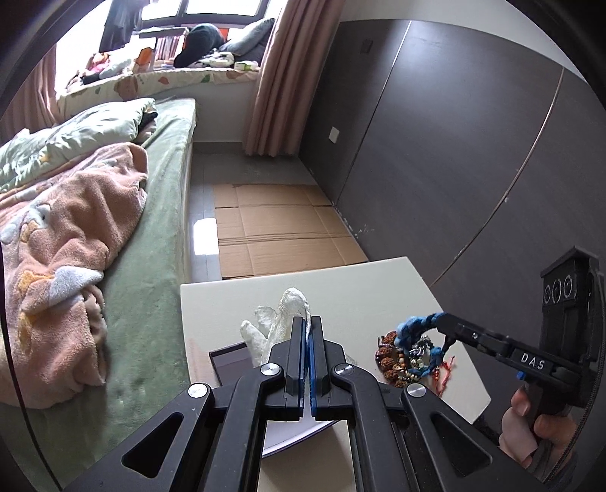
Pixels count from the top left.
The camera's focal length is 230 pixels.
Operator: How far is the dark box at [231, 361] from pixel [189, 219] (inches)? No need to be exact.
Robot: Just about 39 in.
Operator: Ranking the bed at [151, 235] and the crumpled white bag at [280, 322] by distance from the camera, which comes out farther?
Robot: The bed is more distant.
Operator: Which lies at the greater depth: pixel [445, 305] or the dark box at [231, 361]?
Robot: Pixel [445, 305], by depth.
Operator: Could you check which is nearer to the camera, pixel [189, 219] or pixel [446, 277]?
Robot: Going with pixel [446, 277].
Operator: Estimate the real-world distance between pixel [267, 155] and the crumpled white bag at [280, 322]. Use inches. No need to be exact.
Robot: Best guess: 69 in.
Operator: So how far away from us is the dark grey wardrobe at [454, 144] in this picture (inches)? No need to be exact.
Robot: The dark grey wardrobe at [454, 144] sits about 24 in away.
